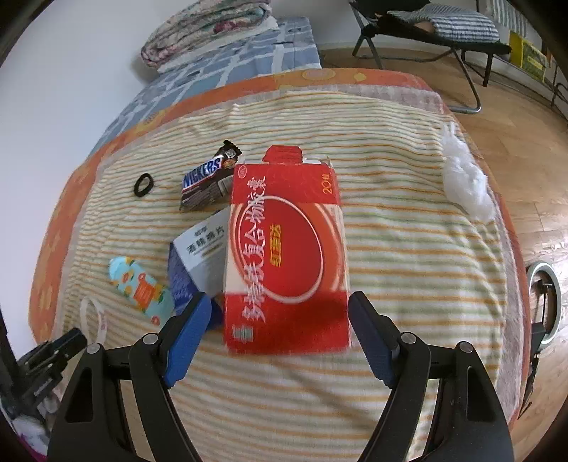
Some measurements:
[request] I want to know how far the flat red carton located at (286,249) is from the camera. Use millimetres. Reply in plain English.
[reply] Along the camera's viewing axis, the flat red carton located at (286,249) is 132 millimetres out.
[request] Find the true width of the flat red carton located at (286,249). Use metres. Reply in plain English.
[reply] To grasp the flat red carton located at (286,249), the gripper must open about 0.073 metres.
